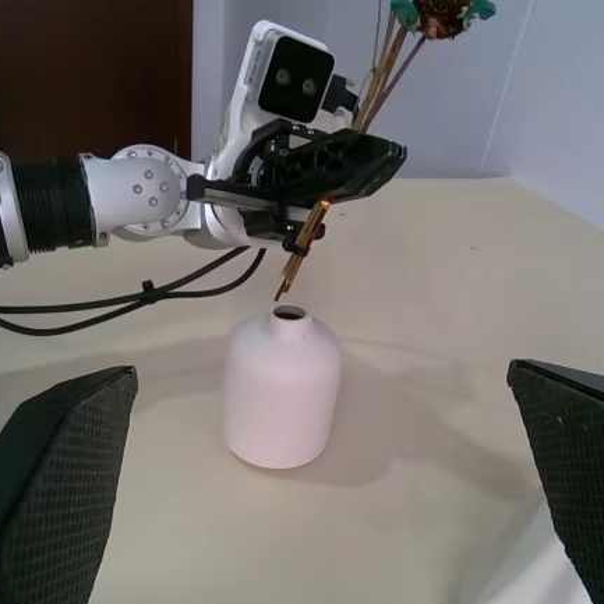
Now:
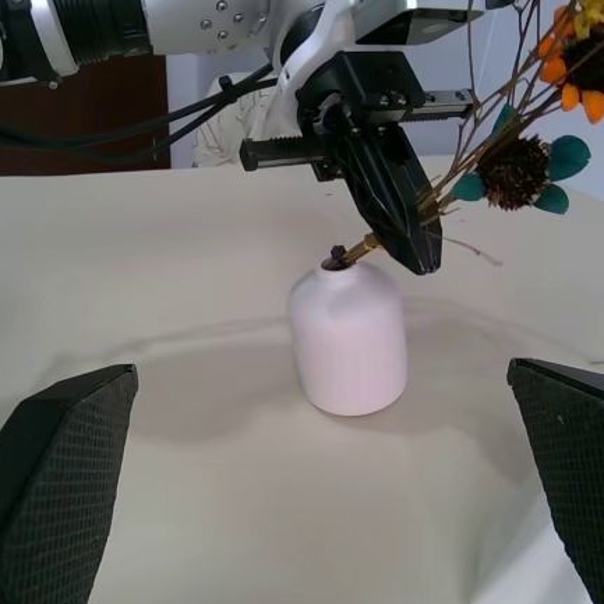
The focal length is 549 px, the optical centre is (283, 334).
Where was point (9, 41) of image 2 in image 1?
moved
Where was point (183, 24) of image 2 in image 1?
moved
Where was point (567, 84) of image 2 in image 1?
moved
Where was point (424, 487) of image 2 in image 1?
[414, 516]
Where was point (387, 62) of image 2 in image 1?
moved
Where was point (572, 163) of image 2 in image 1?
moved
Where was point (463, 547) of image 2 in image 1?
[447, 578]
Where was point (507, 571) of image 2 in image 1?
out of view
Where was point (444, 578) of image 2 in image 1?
out of view
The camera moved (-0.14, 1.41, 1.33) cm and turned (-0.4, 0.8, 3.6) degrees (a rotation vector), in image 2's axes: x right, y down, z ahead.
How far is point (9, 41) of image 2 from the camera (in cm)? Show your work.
Same point in image 1: it moved, so can't triangulate
Estimated depth ≈ 26.9 cm
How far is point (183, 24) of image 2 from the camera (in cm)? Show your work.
Same point in image 1: it moved, so can't triangulate
Estimated depth ≈ 28.6 cm
